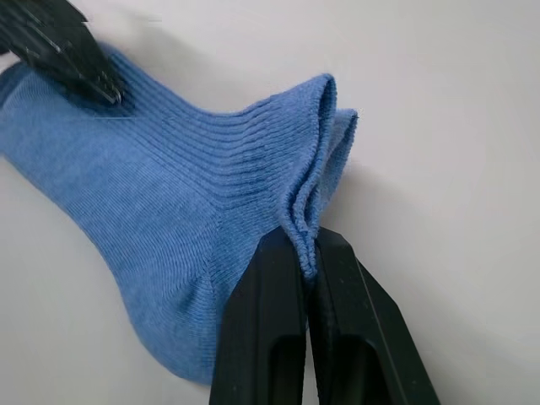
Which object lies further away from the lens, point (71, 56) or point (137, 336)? Point (71, 56).
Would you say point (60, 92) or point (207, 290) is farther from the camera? Point (60, 92).
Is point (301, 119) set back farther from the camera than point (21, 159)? No.
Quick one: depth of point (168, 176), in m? 0.135 m.
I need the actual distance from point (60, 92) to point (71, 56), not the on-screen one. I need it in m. 0.025 m.
